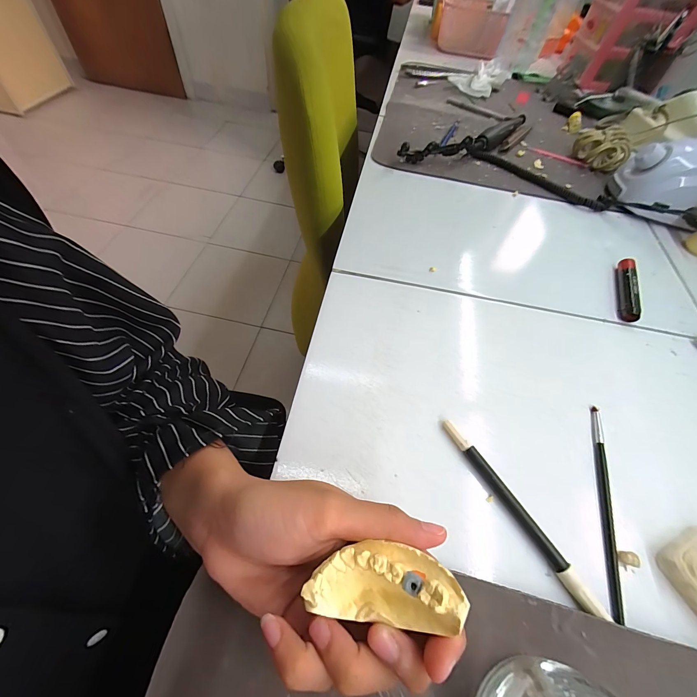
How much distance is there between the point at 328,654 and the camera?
0.124 meters

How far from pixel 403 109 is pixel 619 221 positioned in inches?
15.07

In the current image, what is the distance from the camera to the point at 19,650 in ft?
0.566

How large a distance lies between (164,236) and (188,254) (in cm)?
12.2

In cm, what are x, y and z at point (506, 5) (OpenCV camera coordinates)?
(33.9, -73.8, 67.0)

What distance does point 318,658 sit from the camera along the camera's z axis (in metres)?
0.125

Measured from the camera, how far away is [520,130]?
0.509 m

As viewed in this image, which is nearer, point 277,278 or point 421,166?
point 421,166

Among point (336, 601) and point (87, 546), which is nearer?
point (336, 601)

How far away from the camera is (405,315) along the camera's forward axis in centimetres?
29.8

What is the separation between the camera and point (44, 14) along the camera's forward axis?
1.637 metres

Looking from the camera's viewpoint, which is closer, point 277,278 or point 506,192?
point 506,192

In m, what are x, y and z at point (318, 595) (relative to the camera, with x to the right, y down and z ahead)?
(-0.012, 0.102, 0.128)

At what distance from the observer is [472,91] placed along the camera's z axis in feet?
1.978

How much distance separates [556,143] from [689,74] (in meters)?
0.323

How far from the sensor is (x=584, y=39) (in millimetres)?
651

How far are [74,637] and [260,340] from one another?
3.483 ft

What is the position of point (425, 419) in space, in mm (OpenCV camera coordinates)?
(60, 56, 244)

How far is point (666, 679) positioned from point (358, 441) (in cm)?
20.2

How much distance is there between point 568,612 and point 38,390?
1.085ft

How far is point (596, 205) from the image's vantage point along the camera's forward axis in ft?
1.366

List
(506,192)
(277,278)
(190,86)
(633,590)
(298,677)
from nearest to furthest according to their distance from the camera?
1. (298,677)
2. (633,590)
3. (506,192)
4. (277,278)
5. (190,86)

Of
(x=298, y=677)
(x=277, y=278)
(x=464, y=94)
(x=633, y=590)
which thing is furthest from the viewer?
(x=277, y=278)
